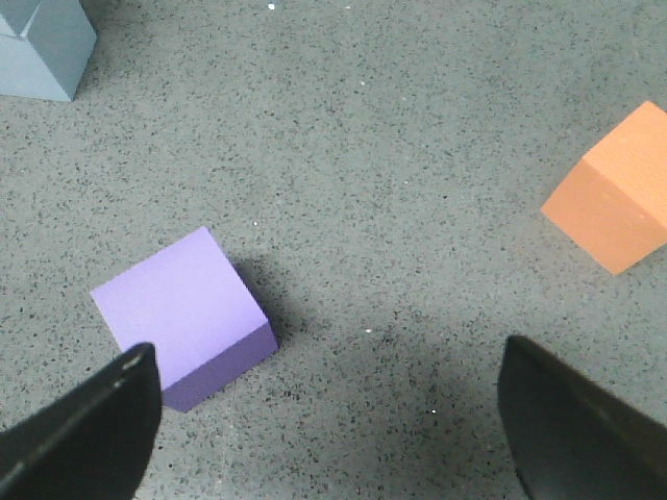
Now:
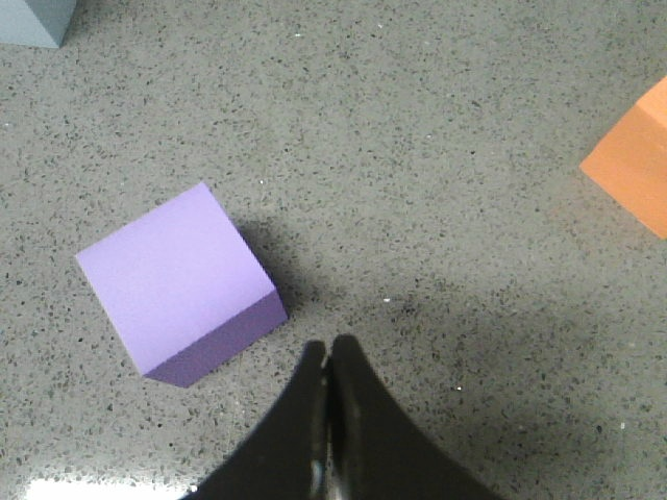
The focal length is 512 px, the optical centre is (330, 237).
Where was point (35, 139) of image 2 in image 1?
[49, 184]
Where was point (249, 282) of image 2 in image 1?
[244, 315]
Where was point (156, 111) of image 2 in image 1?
[160, 160]
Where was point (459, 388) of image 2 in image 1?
[433, 411]
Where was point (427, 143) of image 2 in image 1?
[405, 188]
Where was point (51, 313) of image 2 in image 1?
[61, 344]
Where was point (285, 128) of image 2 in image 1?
[276, 175]
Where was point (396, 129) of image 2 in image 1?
[377, 176]
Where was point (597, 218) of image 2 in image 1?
[556, 256]
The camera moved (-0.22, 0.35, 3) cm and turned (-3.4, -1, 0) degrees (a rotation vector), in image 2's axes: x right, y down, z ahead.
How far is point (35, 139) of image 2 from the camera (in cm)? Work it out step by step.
Same point in image 1: (49, 184)
Lens distortion: small
Without the rotation = (49, 184) rotated by (3.4, 1, 0) degrees = (58, 154)
Disparity in x = 58 - 35 = 23 px
Pixels from centre = 58 - 330 = -272 px
Depth = (focal length * move right - pixels from centre * move ahead) / disparity = (512 * (-0.22) - (-272) * 3) / 23 = (-112.64 - (-816)) / 23 = 703.36 / 23 = 30.6 cm
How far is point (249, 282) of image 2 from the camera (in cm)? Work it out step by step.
Same point in image 1: (244, 315)
Lens distortion: small
Without the rotation = (244, 315) rotated by (3.4, 1, 0) degrees = (254, 284)
Disparity in x = 254 - 249 = 5 px, too small to triangulate
Estimated depth ~ 20.9 cm
